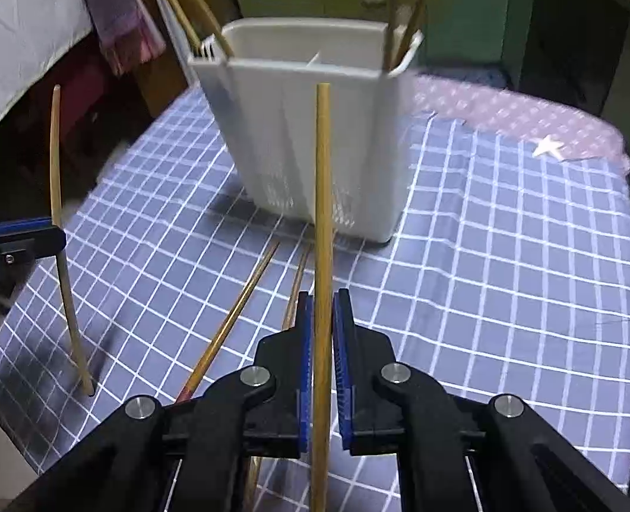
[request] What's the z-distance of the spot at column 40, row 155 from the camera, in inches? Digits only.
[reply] 44.8
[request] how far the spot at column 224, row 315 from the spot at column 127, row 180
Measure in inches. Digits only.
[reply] 9.2
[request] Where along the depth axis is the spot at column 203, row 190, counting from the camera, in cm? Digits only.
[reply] 36.1
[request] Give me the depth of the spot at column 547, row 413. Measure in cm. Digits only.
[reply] 20.0
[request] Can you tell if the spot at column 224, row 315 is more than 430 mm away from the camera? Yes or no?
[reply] No.
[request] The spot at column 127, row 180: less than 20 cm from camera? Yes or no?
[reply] No.
